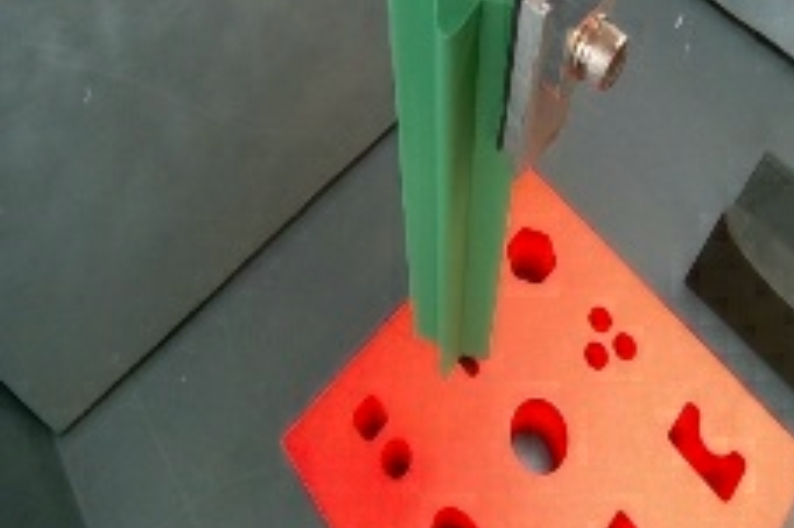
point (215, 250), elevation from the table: 2.0 cm
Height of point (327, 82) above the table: 4.6 cm
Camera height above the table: 38.7 cm
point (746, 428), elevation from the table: 5.0 cm
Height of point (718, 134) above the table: 0.0 cm
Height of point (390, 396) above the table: 4.9 cm
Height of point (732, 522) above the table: 5.0 cm
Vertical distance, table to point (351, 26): 6.2 cm
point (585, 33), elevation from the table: 31.1 cm
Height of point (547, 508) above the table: 5.0 cm
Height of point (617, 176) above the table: 0.0 cm
